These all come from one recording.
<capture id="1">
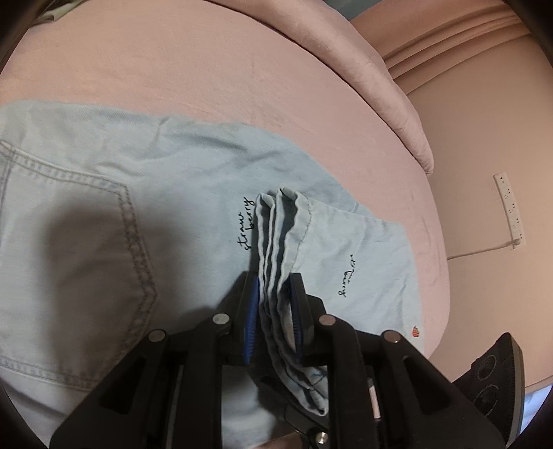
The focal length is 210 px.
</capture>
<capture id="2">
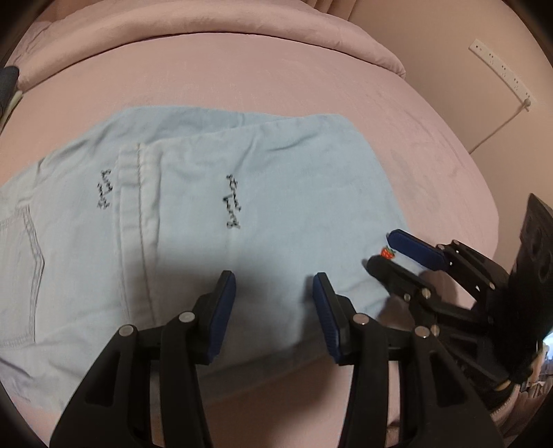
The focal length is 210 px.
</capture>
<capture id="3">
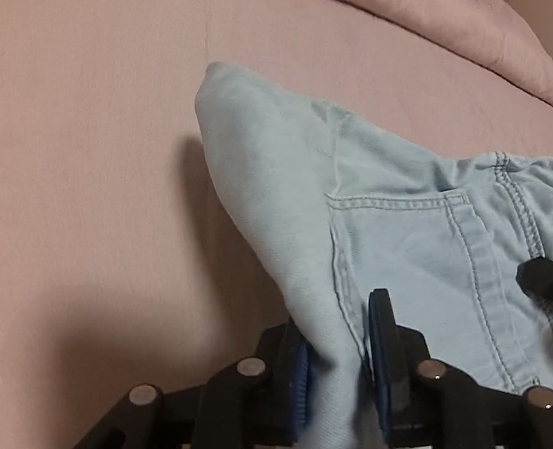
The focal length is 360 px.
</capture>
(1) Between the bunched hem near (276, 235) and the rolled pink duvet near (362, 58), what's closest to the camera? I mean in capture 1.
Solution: The bunched hem, it seems.
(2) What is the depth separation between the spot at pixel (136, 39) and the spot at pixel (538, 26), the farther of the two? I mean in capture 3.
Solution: By about 59.6 cm.
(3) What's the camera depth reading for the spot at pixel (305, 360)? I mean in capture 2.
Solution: Depth: 10.6 cm.
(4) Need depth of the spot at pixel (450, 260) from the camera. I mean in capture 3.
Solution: Roughly 19.0 cm from the viewpoint.
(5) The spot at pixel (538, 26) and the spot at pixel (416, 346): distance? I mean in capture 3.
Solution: I get 134.3 cm.
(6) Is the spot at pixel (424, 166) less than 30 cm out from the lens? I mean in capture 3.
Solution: Yes
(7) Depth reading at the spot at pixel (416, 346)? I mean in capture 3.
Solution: Maybe 8.7 cm.
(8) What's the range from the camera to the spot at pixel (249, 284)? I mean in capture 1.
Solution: Around 10.0 cm.
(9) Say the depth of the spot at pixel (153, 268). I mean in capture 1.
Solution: It's 8.2 cm away.
